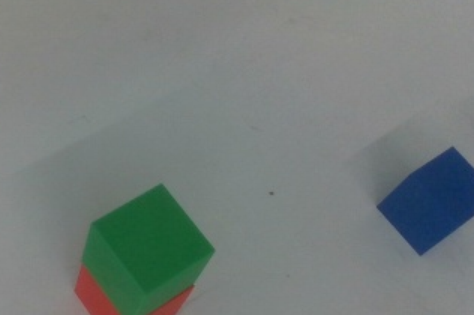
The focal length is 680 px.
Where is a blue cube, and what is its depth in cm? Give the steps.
Location: (435, 201)
Opposite edges: (413, 170), (458, 228)
Span in pixels = sqrt((458 - 413)^2 + (228 - 170)^2) = 73 px
Actual span ≈ 5.2 cm
Distance from the camera = focal length * actual span / span in pixels = 680 * 5.2 / 73 = 48.4 cm
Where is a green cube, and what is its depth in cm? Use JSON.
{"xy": [149, 246], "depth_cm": 35.5}
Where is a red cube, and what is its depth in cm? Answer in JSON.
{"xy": [114, 312], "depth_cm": 40.6}
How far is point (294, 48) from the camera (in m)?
0.624
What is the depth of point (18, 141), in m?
0.527
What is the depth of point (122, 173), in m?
0.526
